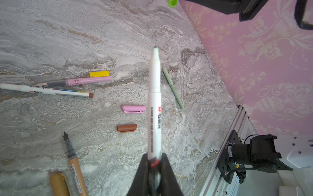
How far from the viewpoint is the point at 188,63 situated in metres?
0.458

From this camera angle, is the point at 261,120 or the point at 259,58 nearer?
the point at 259,58

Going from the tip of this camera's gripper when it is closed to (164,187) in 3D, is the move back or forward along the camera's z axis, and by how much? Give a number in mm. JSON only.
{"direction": "back", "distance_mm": 33}

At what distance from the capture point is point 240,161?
14.70 inches

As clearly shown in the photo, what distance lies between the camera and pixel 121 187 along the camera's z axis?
0.690ft

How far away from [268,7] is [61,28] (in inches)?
28.03

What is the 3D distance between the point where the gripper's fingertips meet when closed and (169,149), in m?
0.215

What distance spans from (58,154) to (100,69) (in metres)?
0.170

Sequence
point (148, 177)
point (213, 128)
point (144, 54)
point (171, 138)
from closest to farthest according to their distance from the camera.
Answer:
point (148, 177)
point (171, 138)
point (144, 54)
point (213, 128)

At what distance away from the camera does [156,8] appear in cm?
46.0

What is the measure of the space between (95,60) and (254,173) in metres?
0.724

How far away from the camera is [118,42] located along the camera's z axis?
30.7 cm

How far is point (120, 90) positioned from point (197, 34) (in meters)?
0.534

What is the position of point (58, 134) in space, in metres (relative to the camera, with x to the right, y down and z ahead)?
(-0.164, 0.061, 0.185)

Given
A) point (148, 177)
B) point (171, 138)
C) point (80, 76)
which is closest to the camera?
point (148, 177)

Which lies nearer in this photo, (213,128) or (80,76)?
(80,76)

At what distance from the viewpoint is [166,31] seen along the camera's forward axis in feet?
1.464

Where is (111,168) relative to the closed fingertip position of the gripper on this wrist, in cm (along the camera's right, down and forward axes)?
(-8.4, 7.8, 11.6)

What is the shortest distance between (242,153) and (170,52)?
16.15 inches

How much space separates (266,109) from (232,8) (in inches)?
26.31

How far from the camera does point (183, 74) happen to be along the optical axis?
41.9 cm

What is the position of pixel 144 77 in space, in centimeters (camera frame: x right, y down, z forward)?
(-3.0, -5.0, 31.8)

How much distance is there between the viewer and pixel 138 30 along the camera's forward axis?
362 millimetres

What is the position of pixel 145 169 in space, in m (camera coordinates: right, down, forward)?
(-0.007, 0.046, 0.074)

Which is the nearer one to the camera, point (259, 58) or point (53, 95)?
point (53, 95)

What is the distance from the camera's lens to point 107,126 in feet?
0.751

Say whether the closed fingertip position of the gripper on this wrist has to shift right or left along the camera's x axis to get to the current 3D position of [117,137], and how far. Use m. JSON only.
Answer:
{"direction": "left", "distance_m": 0.079}
